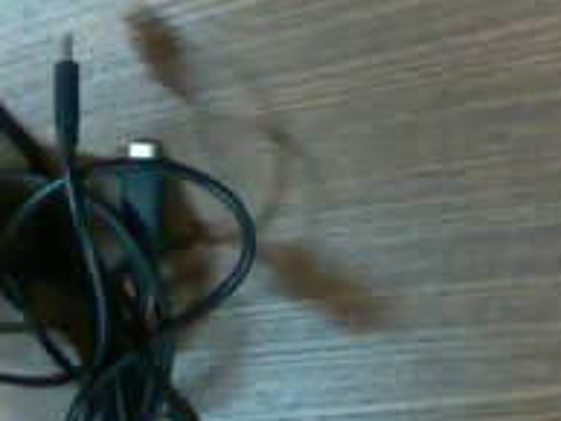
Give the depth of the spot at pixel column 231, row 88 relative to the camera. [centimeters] 24.5 centimeters
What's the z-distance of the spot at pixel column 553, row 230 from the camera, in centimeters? 23.8 centimeters
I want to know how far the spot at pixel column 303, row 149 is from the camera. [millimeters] 247 millimeters
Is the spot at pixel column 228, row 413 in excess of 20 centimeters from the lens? Yes
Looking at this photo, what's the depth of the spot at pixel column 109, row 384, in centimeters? 27.0 centimeters
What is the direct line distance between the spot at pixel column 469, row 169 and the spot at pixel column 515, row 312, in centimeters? 4.0 centimeters
